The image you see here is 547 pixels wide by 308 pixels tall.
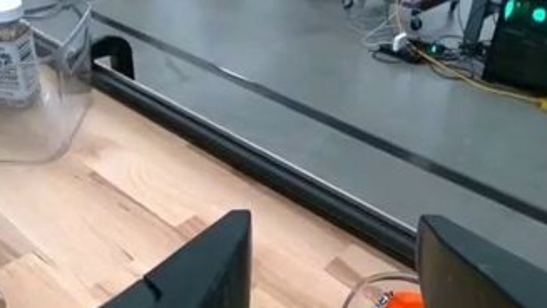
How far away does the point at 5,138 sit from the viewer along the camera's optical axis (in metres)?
0.55

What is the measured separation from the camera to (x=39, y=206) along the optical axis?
18.35 inches

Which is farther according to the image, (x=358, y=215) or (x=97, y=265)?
(x=358, y=215)

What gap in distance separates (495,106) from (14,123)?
2.38 meters

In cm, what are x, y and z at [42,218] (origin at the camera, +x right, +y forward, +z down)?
(-19.1, 45.5, 5.3)

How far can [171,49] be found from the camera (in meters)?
2.86

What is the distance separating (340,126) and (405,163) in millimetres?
340

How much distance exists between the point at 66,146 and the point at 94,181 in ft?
0.22

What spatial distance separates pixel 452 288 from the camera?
0.285ft

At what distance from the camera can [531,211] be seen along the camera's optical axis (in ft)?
6.22

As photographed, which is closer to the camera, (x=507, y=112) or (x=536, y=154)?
(x=536, y=154)

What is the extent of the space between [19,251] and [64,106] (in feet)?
0.71

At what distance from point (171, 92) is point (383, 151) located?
980mm

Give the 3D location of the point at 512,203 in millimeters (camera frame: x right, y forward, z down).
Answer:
(856, 1924, 176)

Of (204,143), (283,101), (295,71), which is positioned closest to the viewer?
(204,143)

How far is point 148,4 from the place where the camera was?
3.40m

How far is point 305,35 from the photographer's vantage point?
3.10 m

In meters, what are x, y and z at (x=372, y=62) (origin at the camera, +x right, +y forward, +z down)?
(0.525, 2.871, -0.486)

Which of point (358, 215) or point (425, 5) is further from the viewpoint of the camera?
point (425, 5)

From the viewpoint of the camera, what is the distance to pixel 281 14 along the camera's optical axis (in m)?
3.40

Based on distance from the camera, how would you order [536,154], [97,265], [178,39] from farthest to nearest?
[178,39], [536,154], [97,265]

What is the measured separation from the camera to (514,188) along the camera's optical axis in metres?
2.01

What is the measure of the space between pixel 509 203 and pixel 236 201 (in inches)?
66.42
